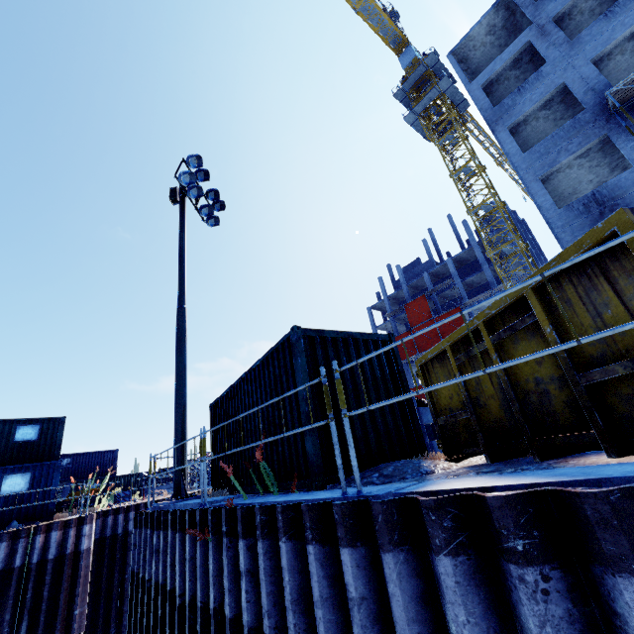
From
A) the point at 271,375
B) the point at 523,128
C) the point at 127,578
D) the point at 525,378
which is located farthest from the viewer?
the point at 523,128

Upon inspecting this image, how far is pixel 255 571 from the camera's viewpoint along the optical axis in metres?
3.96

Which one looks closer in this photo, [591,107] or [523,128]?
[591,107]

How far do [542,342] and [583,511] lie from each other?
6.19 ft

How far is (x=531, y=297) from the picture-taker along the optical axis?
10.4 feet

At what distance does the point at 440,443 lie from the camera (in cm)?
498

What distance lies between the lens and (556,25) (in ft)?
55.4

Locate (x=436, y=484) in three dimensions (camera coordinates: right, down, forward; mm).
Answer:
(1063, 1496, 2824)

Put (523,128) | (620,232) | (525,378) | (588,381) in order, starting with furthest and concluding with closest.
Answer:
(523,128)
(525,378)
(588,381)
(620,232)

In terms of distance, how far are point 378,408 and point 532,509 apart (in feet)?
13.3

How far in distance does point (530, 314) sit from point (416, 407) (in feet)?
15.3

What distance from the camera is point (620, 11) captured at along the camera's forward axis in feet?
48.6

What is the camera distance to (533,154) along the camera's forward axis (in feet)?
55.2

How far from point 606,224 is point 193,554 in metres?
6.98

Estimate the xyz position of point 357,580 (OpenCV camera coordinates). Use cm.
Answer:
(34, 224, 270)

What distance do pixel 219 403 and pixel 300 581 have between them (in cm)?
651

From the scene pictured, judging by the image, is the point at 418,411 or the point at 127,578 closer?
the point at 418,411

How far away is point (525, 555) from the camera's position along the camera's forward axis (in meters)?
1.81

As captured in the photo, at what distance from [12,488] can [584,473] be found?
20.8 meters

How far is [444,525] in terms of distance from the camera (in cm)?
220

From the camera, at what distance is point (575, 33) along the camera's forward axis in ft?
60.4

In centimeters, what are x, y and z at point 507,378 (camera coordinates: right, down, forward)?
(215, 70, 358)

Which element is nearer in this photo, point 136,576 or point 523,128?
point 136,576
